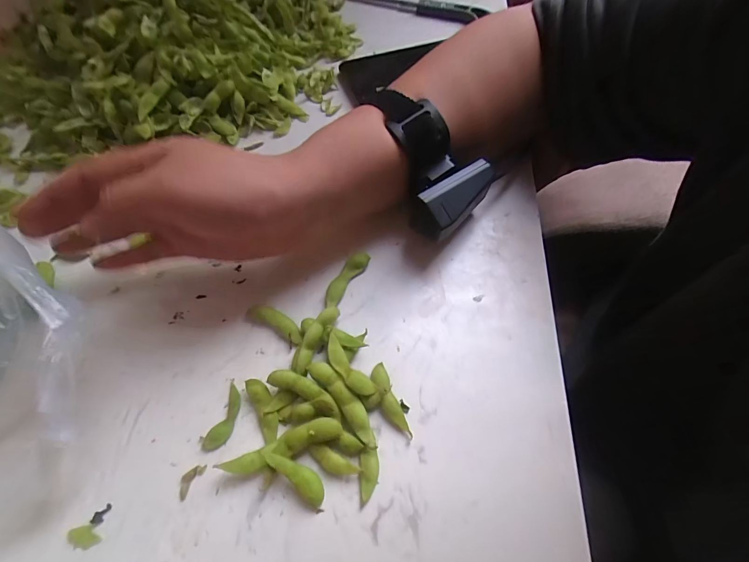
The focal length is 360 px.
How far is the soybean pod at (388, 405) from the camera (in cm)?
22.1
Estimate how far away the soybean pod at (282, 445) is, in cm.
20.7
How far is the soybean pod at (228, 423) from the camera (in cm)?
22.1
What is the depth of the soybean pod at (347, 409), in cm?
21.9
